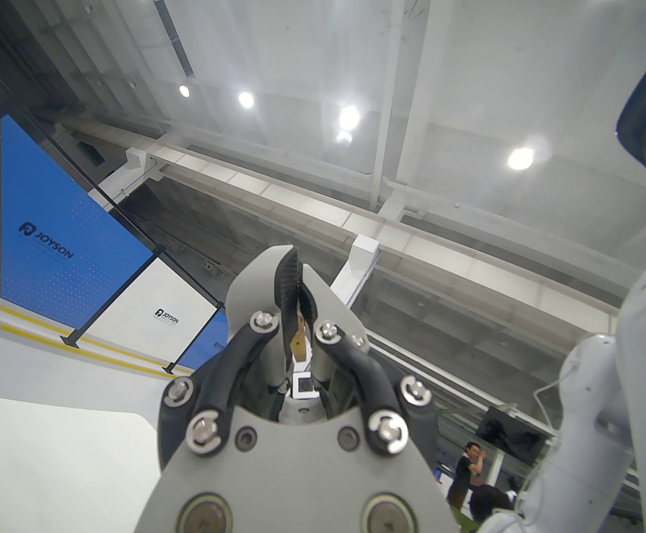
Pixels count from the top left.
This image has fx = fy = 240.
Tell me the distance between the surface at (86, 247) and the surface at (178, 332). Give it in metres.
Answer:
1.60 m
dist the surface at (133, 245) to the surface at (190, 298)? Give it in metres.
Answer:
1.04 m
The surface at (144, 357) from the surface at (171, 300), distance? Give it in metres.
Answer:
0.76 m
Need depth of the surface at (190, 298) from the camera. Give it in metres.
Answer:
2.98 m
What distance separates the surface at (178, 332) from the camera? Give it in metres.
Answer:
3.06 m
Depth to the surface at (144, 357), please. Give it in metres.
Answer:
2.75 m
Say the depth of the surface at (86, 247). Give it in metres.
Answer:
1.80 m
